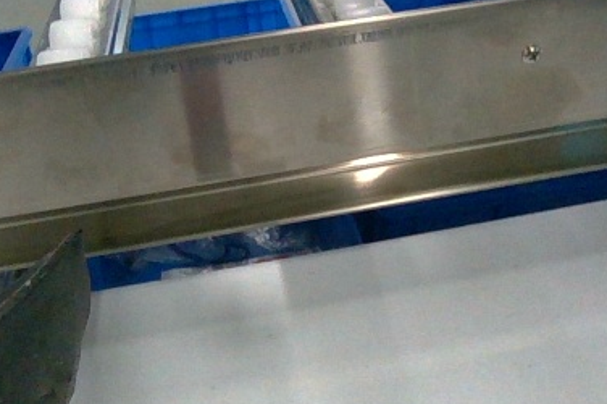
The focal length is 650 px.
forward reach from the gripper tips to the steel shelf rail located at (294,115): 15 centimetres
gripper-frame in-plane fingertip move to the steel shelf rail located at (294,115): left: 1 centimetre, then down: 6 centimetres
